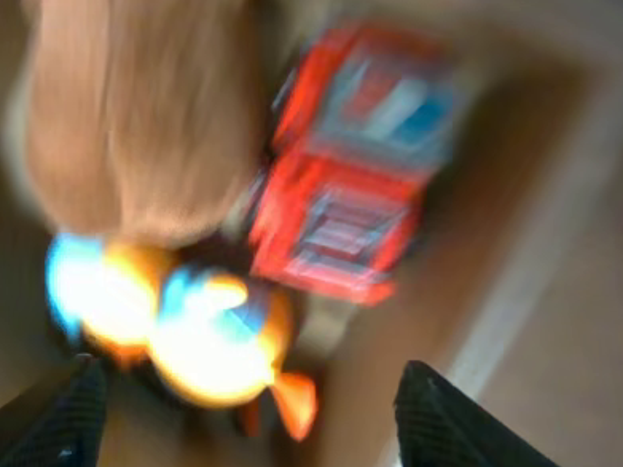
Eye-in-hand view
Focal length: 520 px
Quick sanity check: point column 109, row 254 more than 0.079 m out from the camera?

Yep.

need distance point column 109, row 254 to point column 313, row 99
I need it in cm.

9.5 cm.

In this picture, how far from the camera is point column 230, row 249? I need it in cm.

21.0 cm.

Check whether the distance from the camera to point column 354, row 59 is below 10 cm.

Nope.

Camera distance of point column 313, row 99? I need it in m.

0.182 m.

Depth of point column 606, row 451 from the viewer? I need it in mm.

280 mm.

